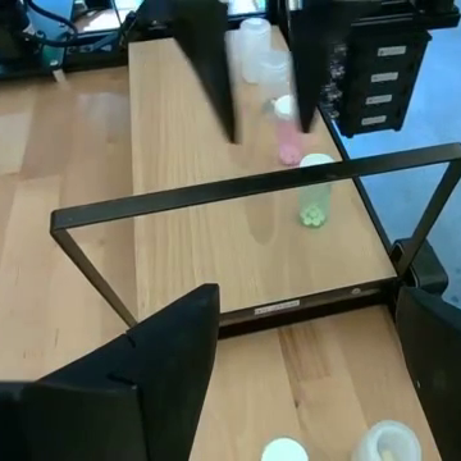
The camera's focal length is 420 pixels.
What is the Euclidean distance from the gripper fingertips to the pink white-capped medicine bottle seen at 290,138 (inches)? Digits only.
12.3
